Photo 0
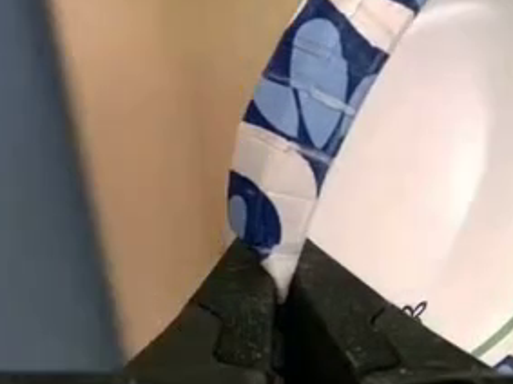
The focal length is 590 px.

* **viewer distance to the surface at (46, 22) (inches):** 11
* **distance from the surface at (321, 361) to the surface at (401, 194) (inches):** 4
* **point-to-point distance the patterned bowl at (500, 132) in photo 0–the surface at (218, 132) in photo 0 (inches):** 5
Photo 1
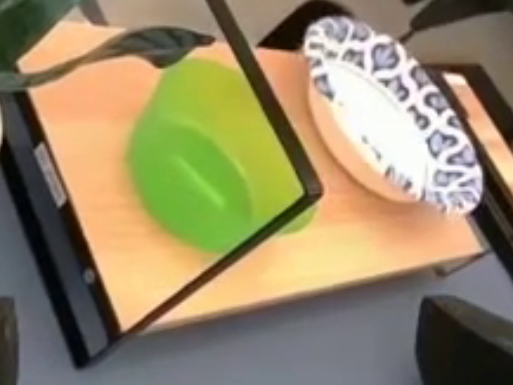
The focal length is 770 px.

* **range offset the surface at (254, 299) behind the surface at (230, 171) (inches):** 3
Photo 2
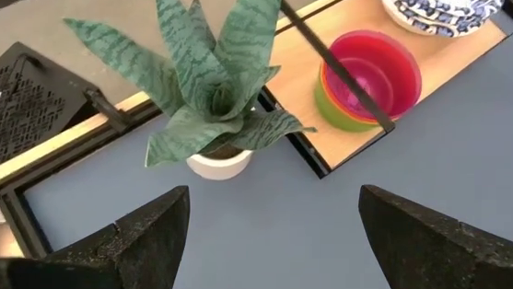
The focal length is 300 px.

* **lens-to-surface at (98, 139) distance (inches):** 15
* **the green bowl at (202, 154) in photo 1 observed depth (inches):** 16
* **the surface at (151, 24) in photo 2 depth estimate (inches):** 60
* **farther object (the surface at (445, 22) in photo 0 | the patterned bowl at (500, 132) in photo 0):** patterned bowl at (500, 132) in photo 0
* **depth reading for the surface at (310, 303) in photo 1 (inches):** 23
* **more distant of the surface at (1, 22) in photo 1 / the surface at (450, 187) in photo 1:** surface at (450, 187) in photo 1
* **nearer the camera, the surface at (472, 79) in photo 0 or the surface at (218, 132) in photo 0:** surface at (472, 79) in photo 0
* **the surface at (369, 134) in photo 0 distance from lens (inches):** 6
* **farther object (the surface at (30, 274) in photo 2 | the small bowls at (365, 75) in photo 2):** small bowls at (365, 75) in photo 2
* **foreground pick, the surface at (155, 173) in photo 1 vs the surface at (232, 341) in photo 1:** surface at (155, 173) in photo 1
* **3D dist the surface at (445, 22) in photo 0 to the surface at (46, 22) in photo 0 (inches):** 8
